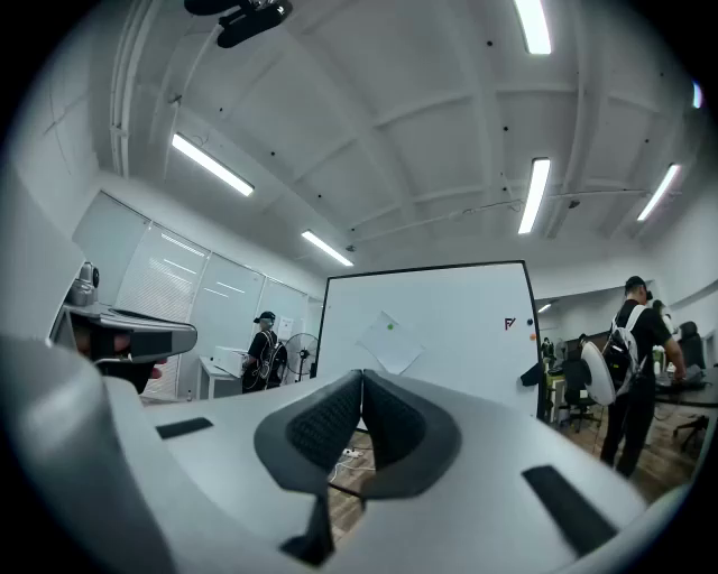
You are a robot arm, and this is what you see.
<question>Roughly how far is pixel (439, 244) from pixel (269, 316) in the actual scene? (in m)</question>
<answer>3.94</answer>
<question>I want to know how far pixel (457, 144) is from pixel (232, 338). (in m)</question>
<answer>4.88</answer>
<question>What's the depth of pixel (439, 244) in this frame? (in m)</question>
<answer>3.92</answer>
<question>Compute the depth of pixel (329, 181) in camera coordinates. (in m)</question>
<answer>2.76</answer>
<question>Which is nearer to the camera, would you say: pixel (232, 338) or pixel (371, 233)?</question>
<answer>pixel (232, 338)</answer>
